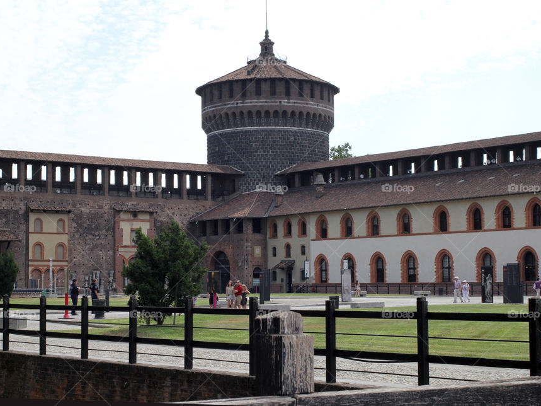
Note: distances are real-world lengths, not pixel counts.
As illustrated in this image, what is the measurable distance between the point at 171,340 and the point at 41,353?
10.7 feet

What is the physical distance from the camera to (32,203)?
60403mm

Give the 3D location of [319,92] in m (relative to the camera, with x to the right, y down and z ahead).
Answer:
(4.23, -9.46, 72.19)

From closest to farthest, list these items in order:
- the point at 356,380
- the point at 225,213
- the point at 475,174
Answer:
the point at 356,380 → the point at 475,174 → the point at 225,213

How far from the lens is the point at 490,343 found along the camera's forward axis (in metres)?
17.5

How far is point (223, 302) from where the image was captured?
3813 centimetres

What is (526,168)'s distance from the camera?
174 ft

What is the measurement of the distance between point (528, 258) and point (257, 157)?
27.1 m

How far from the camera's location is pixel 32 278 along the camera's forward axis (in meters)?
59.0

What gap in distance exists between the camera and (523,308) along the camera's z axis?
27.8 m

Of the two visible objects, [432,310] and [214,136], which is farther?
[214,136]

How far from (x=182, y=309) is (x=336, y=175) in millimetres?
54692

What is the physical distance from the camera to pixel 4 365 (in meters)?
15.0

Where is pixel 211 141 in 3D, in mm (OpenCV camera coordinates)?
(-5156, -5405, 73688)

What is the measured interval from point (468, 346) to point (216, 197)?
5473 centimetres

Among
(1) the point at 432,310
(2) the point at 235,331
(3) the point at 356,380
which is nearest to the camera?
(3) the point at 356,380

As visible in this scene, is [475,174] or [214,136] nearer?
[475,174]

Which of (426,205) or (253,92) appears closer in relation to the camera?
(426,205)

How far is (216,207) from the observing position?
68760mm

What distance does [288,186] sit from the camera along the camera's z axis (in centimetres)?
7021

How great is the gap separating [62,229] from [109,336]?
163ft

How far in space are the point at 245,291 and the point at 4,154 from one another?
32.0 meters

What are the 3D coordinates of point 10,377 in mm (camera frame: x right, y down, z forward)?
(-4591, 3085, 14730)
